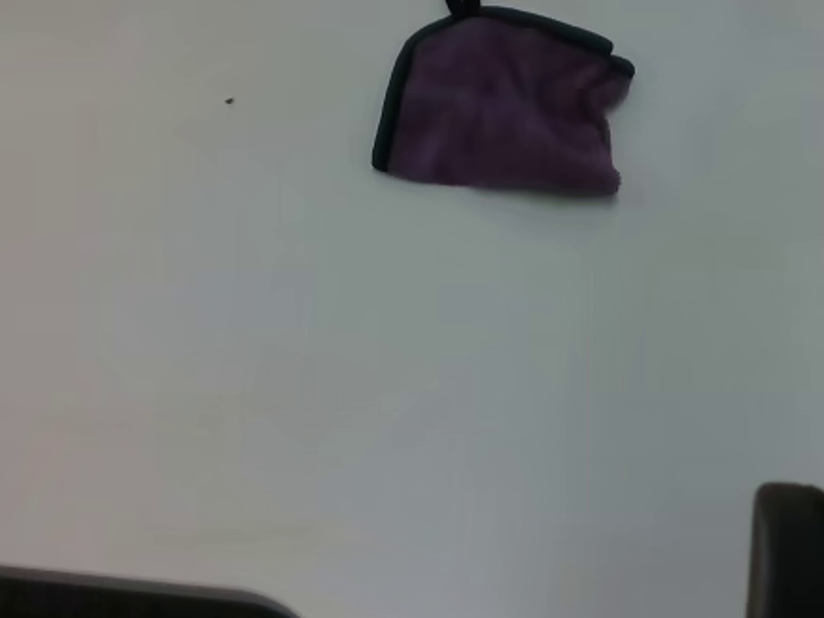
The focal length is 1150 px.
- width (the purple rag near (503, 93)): 11.5 cm.
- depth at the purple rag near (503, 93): 57.6 cm.
